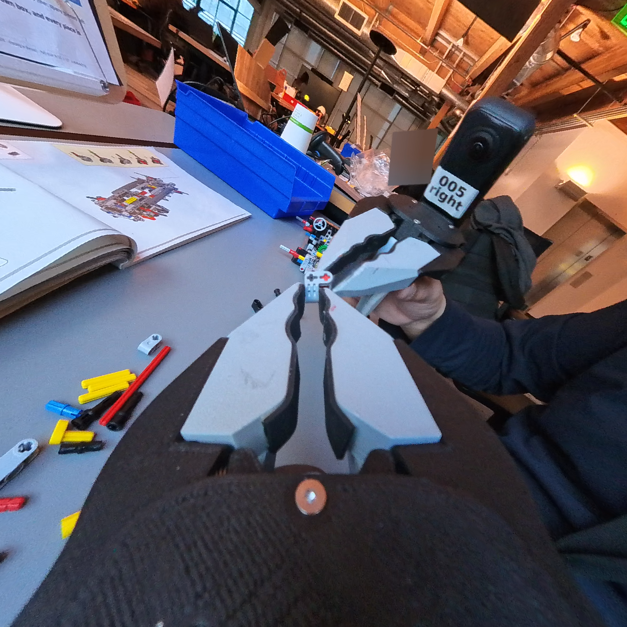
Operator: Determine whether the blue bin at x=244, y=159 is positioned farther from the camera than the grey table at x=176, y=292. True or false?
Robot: True.
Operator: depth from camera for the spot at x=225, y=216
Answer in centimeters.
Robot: About 40.0 cm.
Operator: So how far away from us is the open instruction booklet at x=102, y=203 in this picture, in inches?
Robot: Roughly 10.7 in from the viewpoint.
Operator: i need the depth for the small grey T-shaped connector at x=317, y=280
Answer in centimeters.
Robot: I'd say 14.4 cm.
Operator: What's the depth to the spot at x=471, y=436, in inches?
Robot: I'd say 2.5 in.
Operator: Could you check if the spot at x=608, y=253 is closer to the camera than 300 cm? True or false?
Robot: False.
